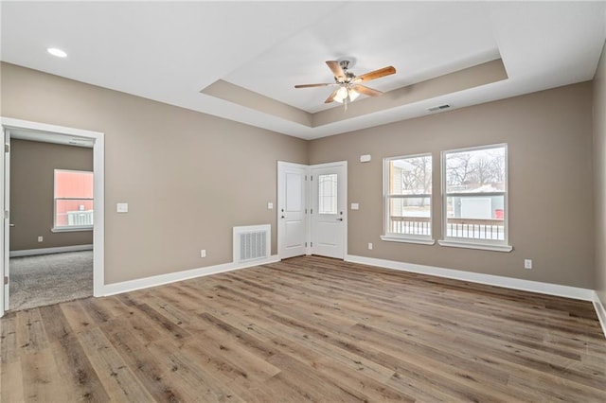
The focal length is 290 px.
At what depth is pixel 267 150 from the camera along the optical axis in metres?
5.98

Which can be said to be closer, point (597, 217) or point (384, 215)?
point (597, 217)

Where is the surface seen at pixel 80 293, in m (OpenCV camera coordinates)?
(-3.02, 1.25, 3.92)

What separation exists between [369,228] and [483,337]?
3201 millimetres

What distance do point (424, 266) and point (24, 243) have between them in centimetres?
904

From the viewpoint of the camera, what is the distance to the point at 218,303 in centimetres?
355

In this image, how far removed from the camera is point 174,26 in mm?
2600

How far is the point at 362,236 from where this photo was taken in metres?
5.86

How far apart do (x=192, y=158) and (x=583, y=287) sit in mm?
5783

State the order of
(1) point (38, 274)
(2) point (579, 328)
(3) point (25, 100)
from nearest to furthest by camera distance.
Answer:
(2) point (579, 328) < (3) point (25, 100) < (1) point (38, 274)

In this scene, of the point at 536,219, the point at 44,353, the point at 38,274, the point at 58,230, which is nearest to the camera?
the point at 44,353

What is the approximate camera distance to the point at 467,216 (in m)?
4.61

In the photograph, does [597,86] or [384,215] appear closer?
[597,86]

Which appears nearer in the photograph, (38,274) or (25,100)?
(25,100)

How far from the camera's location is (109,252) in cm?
388

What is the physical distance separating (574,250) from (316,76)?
13.5 feet

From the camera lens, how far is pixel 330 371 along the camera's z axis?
2107 mm

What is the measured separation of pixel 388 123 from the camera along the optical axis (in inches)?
215

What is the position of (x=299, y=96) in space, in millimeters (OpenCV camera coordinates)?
(-56, -1777, 4852)

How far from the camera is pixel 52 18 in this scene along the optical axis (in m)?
2.50

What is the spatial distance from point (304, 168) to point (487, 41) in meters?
4.20

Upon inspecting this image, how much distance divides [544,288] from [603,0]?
10.9ft

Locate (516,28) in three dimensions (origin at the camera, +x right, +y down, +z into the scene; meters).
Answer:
(1.90, -1.53, 2.56)
